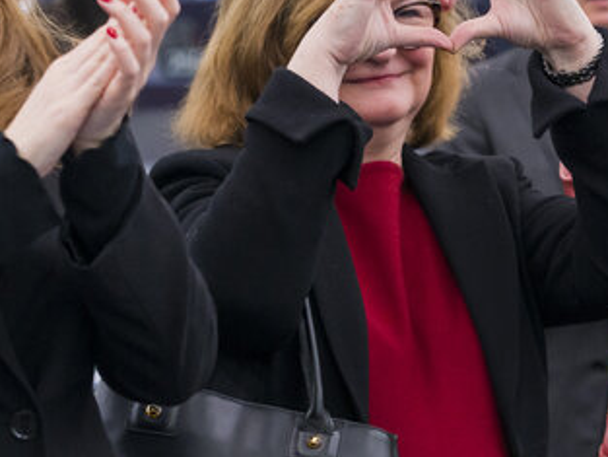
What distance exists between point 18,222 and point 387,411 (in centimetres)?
60

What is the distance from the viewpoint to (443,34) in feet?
6.27

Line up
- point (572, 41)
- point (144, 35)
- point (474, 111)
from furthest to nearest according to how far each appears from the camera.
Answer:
point (474, 111)
point (572, 41)
point (144, 35)

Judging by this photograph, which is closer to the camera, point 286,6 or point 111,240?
point 111,240

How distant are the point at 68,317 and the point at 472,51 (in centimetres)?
74

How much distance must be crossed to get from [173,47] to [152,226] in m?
5.86

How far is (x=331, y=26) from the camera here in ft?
5.96

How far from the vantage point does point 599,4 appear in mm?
3399

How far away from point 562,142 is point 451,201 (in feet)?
0.50

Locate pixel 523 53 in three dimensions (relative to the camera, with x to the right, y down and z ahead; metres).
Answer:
(0.38, -0.30, 3.09)

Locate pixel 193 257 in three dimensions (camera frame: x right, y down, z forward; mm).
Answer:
(-111, 29, 1812)

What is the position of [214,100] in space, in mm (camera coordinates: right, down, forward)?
(-102, -146, 2038)

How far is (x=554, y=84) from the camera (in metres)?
1.88

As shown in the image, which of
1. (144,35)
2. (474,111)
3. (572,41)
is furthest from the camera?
(474,111)

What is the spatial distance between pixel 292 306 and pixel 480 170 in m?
0.37

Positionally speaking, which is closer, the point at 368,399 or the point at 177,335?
the point at 177,335

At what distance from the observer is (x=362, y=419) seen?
6.07 feet

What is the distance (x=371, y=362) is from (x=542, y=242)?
26 centimetres

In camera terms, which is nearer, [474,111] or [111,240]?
[111,240]

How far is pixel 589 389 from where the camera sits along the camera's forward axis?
2.73 metres

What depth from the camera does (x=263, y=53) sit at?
200 cm

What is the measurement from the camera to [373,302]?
76.5 inches

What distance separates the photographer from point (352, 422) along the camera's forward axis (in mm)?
1785
